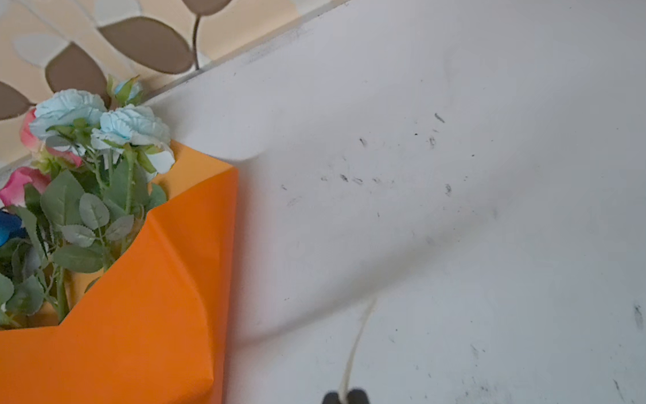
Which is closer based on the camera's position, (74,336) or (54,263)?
(74,336)

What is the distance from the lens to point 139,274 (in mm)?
311

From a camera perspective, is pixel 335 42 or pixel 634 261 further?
pixel 335 42

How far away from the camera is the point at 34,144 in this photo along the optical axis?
437 millimetres

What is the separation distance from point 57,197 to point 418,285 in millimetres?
372

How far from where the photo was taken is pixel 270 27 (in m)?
0.486

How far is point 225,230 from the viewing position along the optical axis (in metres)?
0.318

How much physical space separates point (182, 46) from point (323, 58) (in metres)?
0.193

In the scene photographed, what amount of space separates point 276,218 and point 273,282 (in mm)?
55

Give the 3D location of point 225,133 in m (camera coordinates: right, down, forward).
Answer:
(-0.103, -0.069, 0.418)

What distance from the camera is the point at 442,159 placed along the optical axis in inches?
12.39

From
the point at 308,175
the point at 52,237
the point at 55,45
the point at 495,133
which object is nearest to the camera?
the point at 495,133

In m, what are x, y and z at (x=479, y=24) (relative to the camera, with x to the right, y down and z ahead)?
(0.152, -0.161, 0.360)

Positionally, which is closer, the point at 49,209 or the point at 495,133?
the point at 495,133

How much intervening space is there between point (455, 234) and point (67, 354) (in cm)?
32.7

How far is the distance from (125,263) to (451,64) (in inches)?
12.79

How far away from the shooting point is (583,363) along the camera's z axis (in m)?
0.227

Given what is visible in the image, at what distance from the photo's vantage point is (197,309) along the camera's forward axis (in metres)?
0.282

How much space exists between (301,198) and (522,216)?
7.11 inches

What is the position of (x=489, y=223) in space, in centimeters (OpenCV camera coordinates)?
(12.4, 1.5, 28.0)

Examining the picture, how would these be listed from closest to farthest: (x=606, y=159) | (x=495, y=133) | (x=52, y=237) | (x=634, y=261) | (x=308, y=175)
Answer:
(x=634, y=261), (x=606, y=159), (x=495, y=133), (x=308, y=175), (x=52, y=237)

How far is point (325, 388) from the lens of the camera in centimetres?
27.4

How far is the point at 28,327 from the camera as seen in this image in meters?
0.388
